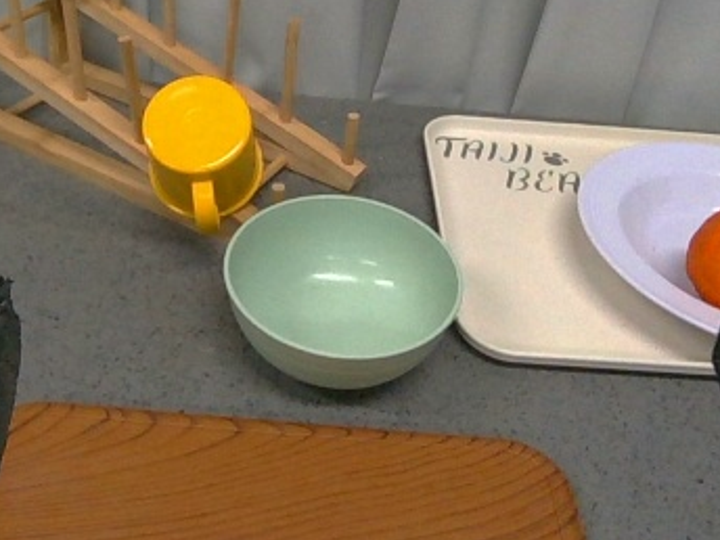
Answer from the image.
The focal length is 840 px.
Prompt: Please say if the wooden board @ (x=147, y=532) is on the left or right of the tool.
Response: left

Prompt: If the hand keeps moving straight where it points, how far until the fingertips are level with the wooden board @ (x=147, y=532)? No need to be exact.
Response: roughly 17cm

